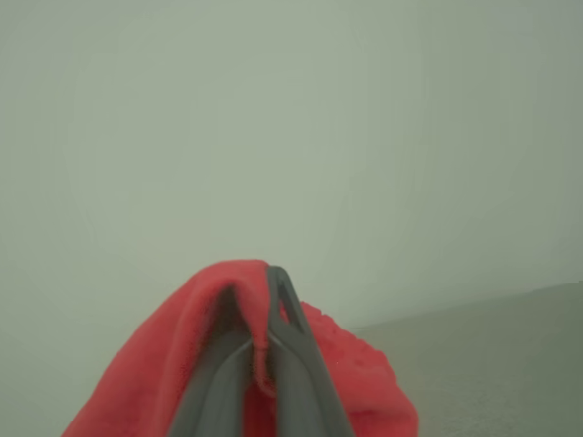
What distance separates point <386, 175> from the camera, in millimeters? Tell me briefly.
From the lens, point <386, 175> is about 807 millimetres away.
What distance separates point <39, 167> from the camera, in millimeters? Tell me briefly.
From the lens, point <39, 167> is about 565 millimetres away.
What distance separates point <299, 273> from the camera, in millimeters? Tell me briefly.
From the lens, point <299, 273> is about 768 millimetres away.
